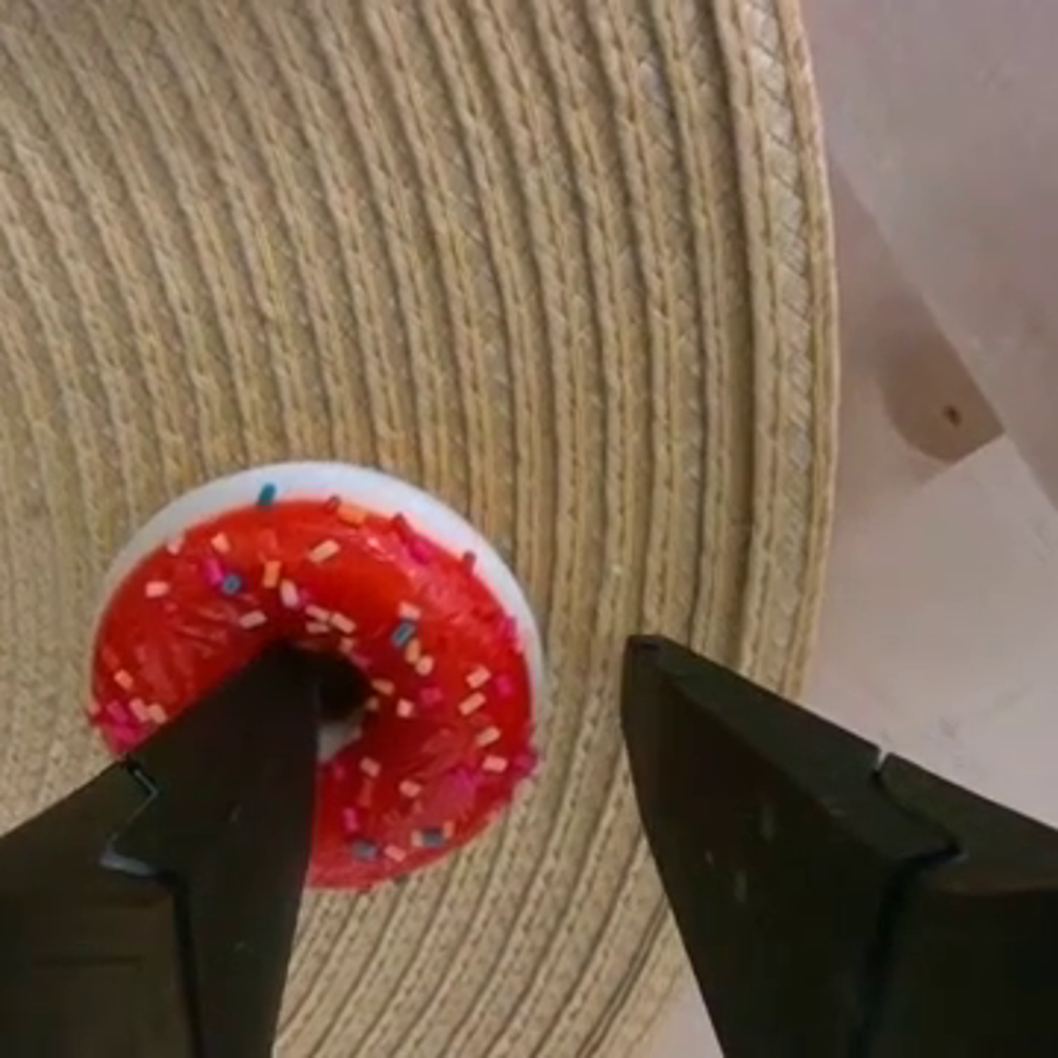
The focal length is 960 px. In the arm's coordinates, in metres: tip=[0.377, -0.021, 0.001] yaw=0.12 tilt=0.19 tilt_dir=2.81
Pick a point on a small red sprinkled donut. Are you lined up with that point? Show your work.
Small red sprinkled donut: pixel (318, 677)
Going straight down, the gripper lands at: (492, 686)
Error right in the picture ≈ -0.016 m
Error up in the picture ≈ 0.006 m
Picture right, in the arm's axes = (cos(yaw), sin(yaw)) = (cos(0.12), sin(0.12)) = (0.993, 0.120)
Picture up, in the arm's axes = (-sin(yaw), cos(yaw)) = (-0.120, 0.993)
Move = error right * picture right + error up * picture up = -0.016 * (0.993, 0.120) + 0.006 * (-0.120, 0.993) = (-0.017, 0.004) m
Goal = tip + move = (0.377, -0.021) + (-0.017, 0.004) = (0.360, -0.017) m
Distance to move = sqrt((-0.017)^2 + 0.004^2) = 0.017 m
Lined up (within 0.02 m)? 0.017 < 0.02, so yes
